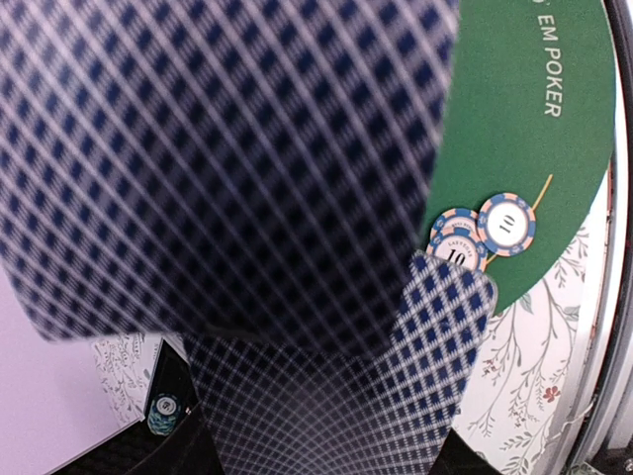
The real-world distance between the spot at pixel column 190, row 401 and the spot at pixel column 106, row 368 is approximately 272 mm.
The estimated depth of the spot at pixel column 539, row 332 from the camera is 196 mm.
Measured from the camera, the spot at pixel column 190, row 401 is 361 mm away.
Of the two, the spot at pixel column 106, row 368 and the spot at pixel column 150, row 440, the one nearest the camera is the spot at pixel column 150, row 440.
